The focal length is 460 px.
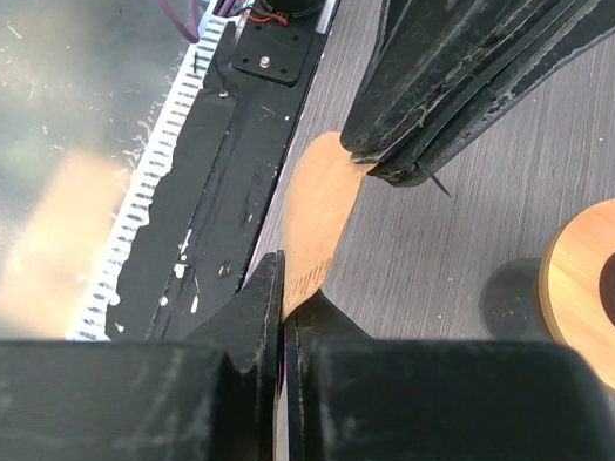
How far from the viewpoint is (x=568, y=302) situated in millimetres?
268

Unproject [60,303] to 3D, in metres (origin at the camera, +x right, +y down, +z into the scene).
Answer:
(-0.217, 0.064, 0.396)

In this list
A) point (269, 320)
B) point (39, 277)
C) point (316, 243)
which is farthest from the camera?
point (39, 277)

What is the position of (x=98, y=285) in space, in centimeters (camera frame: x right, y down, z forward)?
(-18.5, 4.9, 40.0)

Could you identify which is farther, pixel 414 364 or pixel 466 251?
pixel 466 251

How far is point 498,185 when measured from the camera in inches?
17.06

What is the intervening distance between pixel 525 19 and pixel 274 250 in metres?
0.338

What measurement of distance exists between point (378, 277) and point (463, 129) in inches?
12.45

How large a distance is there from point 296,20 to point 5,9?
308mm

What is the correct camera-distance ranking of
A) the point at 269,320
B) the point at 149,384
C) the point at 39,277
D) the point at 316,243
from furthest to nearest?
the point at 39,277 → the point at 316,243 → the point at 269,320 → the point at 149,384

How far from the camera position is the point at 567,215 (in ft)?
1.406

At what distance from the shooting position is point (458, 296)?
1.341ft

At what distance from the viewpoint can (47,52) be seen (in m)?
0.451

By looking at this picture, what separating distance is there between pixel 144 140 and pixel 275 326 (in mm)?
386

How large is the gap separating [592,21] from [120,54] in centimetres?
46.0

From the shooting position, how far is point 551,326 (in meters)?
0.272

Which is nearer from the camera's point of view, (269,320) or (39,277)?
(269,320)

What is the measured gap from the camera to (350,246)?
0.416 meters

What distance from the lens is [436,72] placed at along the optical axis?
0.309 ft

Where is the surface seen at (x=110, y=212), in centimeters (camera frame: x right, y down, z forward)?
(-18.1, -1.6, 41.5)

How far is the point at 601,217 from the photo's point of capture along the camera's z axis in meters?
0.280

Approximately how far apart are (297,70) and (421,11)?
0.360 metres

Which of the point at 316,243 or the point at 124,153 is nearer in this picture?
the point at 316,243
